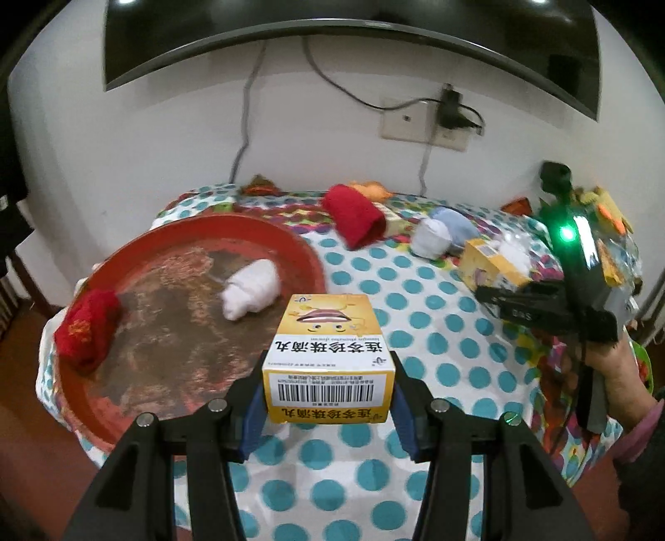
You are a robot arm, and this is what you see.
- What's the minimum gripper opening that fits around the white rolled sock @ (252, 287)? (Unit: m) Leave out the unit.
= 0.065
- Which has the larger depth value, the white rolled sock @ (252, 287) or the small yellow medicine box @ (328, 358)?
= white rolled sock
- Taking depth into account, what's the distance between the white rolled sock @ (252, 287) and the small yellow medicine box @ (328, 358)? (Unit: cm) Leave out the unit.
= 16.1
